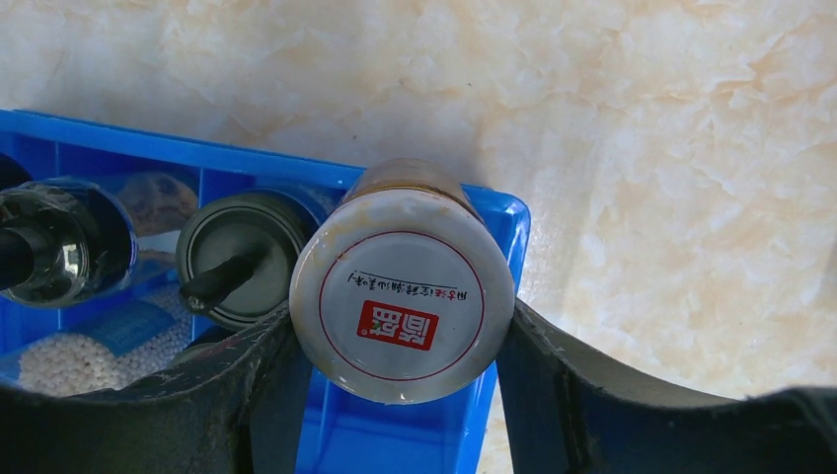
<question>Of the blue tray and the white-cap jar, which sits deeper in the scene?</question>
<answer>the blue tray</answer>
<question>In the real world, how wide is the white-cap jar, in metres? A rough figure will do.</question>
<answer>0.06 m</answer>
